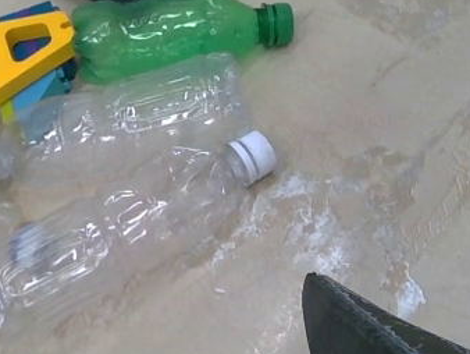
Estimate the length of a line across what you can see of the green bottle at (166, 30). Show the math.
Real size: about 15.8 cm
Edges: (76, 47), (291, 8)
Size in the image = sqrt((291 - 76)^2 + (47 - 8)^2) = 219 px
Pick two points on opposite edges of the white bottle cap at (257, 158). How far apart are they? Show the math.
Real size: about 2.9 cm
Edges: (245, 135), (265, 174)
Size in the image = sqrt((265 - 245)^2 + (174 - 135)^2) = 44 px
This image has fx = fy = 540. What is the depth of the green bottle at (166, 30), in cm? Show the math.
Distance from the camera = focal length * real size / size in the image = 540 * 15.8 / 219 = 39.0 cm
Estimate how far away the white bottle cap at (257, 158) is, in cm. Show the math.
Distance from the camera = focal length * real size / size in the image = 540 * 2.9 / 44 = 35.6 cm
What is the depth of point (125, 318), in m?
0.363
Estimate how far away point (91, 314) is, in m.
0.371
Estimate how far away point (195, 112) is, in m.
0.346
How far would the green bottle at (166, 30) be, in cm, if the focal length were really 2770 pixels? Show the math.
Distance from the camera = focal length * real size / size in the image = 2770 * 15.8 / 219 = 199.8 cm
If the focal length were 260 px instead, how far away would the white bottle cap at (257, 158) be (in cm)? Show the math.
Distance from the camera = focal length * real size / size in the image = 260 * 2.9 / 44 = 17.1 cm
